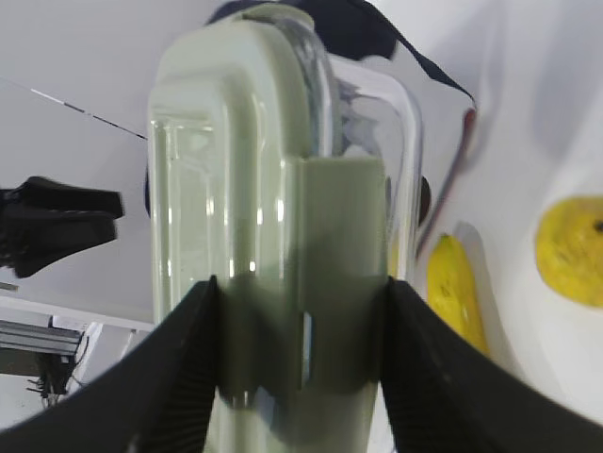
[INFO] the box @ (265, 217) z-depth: 0.094 m.
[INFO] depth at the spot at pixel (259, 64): 0.097 m.
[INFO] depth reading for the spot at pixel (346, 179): 0.091 m.
